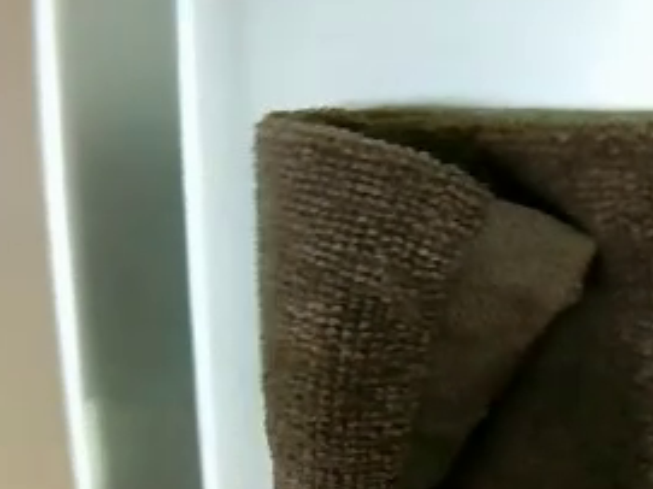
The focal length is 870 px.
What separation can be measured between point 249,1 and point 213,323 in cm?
6.7

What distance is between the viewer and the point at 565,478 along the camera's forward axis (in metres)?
0.130

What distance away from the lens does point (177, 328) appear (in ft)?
0.611

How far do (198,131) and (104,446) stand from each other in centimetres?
7.0

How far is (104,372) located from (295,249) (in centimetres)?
7.5

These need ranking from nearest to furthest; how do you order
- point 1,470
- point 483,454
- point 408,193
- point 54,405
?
point 408,193, point 483,454, point 54,405, point 1,470

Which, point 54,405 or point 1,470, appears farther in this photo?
point 1,470

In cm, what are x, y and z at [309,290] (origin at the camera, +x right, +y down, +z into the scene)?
(-0.2, 0.6, 12.0)

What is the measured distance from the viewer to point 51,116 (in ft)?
0.549

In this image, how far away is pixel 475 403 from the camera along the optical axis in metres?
0.124

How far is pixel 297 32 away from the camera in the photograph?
0.528ft

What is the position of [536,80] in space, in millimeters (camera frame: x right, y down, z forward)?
(33, -26, 135)

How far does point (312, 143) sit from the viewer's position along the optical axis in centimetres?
12.2

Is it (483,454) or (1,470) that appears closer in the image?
(483,454)

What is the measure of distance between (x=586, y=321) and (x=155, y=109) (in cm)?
9.8

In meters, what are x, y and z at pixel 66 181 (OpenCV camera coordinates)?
(-0.052, -0.013, 0.170)

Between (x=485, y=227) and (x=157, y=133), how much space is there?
85mm

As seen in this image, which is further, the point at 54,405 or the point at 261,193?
the point at 54,405

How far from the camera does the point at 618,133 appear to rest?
0.405ft

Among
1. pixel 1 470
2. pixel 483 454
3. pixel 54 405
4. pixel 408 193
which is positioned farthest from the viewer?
pixel 1 470

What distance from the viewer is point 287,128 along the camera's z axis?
0.127 m

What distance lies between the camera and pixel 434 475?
0.414 feet
